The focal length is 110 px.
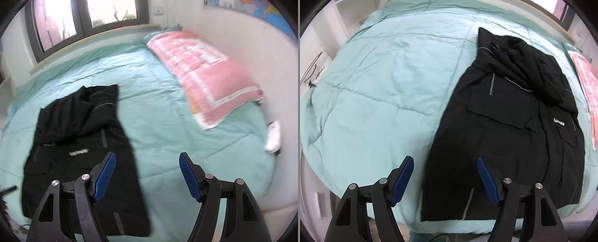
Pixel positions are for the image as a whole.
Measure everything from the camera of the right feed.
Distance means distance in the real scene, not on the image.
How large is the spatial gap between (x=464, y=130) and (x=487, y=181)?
0.124 meters

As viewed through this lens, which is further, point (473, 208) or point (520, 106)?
point (520, 106)

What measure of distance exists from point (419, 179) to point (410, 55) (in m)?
0.339

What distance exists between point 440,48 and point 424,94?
0.194 m

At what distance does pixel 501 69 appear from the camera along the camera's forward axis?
0.812ft

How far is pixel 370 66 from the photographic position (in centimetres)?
28.3

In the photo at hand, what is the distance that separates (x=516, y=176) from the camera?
169 mm

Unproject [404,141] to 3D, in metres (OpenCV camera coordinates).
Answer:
(-0.081, 0.028, 0.213)

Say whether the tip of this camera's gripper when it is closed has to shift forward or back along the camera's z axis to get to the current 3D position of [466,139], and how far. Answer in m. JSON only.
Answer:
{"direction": "forward", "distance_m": 0.063}

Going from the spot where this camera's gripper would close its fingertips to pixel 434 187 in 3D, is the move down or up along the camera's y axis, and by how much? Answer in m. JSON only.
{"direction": "down", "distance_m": 0.061}

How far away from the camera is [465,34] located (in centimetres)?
35.1

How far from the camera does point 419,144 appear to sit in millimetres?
212

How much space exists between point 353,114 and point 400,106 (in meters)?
0.141

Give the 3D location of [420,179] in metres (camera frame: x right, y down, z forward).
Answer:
(-0.048, 0.095, 0.188)

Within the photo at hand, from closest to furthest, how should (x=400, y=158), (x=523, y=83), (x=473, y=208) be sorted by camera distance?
1. (x=473, y=208)
2. (x=400, y=158)
3. (x=523, y=83)

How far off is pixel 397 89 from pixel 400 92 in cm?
1.5

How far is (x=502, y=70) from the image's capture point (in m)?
0.247

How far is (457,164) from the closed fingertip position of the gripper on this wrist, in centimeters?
5.5

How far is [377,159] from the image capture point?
0.197m

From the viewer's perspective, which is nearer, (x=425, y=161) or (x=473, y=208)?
(x=473, y=208)

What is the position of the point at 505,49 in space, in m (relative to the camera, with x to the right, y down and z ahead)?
(0.174, -0.229, 0.252)

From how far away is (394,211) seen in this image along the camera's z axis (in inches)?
6.45

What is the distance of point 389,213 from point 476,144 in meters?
0.170

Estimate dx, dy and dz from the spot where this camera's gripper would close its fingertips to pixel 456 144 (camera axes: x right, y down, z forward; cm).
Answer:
(1.5, -0.5, 5.9)

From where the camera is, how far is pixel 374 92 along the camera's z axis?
25.0 centimetres

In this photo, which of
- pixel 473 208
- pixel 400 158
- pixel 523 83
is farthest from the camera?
pixel 523 83

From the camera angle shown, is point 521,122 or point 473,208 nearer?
point 473,208
